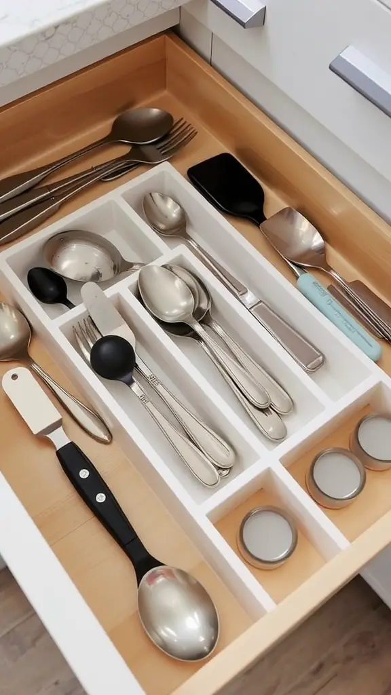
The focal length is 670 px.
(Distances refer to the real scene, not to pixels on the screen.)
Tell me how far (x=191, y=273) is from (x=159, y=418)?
0.18 m

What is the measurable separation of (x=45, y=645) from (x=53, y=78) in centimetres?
85

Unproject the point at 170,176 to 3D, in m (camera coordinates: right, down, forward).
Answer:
(-0.03, -0.21, 0.82)

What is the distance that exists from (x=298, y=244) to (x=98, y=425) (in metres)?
0.31

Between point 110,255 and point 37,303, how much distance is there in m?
0.11

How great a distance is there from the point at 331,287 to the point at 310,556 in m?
0.30

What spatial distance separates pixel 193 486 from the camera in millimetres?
665

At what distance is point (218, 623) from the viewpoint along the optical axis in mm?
596

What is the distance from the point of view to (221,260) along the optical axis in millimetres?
808

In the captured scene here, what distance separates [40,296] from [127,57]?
0.32 meters

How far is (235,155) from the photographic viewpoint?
34.1 inches

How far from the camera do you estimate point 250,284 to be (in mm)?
786

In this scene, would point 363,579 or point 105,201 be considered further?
point 363,579

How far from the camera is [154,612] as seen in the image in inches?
23.3

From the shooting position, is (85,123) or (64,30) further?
(85,123)

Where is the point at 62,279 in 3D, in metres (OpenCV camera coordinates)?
(-0.15, -0.08, 0.76)

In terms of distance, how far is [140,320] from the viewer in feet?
2.38

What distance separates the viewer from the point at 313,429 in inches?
26.1

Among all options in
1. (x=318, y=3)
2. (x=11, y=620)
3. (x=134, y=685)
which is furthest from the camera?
(x=11, y=620)

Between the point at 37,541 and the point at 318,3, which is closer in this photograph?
the point at 37,541

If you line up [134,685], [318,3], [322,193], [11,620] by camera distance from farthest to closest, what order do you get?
[11,620] > [322,193] > [318,3] > [134,685]

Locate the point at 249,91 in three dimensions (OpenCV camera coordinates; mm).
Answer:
(65, -310, 810)

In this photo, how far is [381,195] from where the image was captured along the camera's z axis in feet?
2.33
